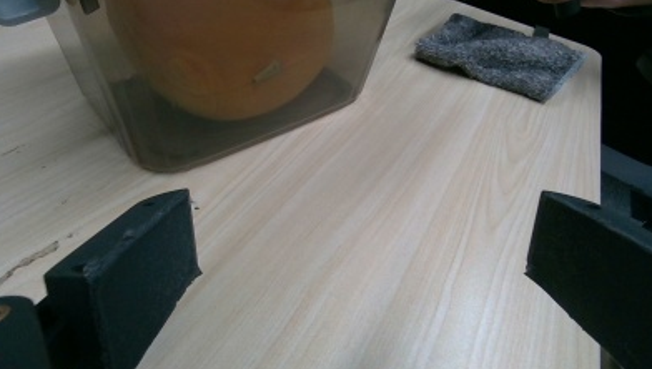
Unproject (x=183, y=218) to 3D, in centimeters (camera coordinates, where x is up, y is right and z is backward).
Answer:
(-0.8, -3.3, -8.3)

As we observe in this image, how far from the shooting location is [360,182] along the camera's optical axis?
0.821ft

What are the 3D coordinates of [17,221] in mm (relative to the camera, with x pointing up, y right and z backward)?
(-20, -164, -192)

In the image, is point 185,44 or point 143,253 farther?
point 185,44

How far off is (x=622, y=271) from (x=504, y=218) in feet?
0.646

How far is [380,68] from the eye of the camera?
36.5cm

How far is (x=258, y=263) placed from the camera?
196 mm

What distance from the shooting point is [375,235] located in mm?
221

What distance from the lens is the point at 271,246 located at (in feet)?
0.671

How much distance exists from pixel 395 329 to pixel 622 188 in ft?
5.244

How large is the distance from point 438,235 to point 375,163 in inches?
2.74

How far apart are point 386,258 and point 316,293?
47 millimetres

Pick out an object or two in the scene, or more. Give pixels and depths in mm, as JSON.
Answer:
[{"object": "grey fuzzy cloth", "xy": [499, 55], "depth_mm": 375}]

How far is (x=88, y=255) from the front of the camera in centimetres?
6.1

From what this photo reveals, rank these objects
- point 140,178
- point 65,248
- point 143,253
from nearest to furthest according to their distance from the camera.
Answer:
point 143,253 < point 65,248 < point 140,178

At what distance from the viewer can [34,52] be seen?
299 mm

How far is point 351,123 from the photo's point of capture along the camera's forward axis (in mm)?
295

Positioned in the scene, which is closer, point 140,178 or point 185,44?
point 185,44
